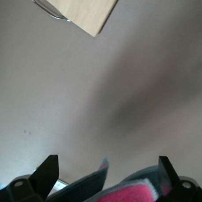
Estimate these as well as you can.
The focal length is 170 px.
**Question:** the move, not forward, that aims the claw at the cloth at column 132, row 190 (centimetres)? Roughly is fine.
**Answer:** 2 cm to the right and 3 cm down, then it's aligned.

